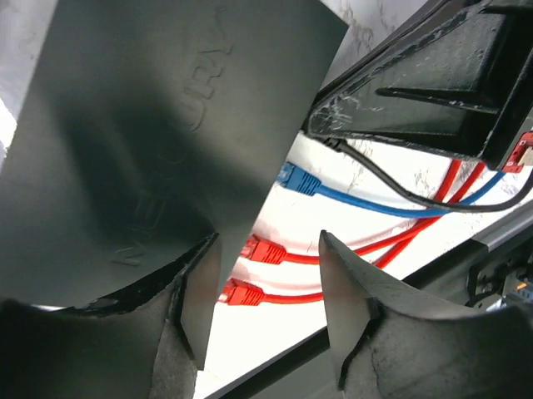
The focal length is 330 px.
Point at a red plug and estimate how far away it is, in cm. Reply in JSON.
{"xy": [260, 249], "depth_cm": 17.6}
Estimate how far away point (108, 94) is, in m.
0.112
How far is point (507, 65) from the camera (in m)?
0.126
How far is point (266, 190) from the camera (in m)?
0.154
